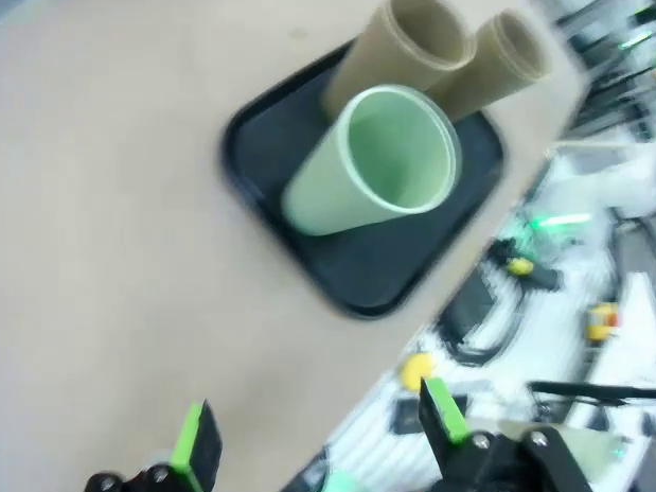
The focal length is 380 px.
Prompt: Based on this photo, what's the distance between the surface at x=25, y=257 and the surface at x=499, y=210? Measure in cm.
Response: 54.8 centimeters

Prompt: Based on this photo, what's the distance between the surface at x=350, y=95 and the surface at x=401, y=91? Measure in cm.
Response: 11.9 centimeters

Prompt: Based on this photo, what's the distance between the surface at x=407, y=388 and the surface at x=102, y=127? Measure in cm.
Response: 53.5 centimeters

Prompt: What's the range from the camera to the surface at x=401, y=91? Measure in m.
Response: 0.232 meters

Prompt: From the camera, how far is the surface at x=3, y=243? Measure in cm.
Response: 25.1 centimeters

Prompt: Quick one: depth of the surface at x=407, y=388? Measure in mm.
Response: 560 millimeters

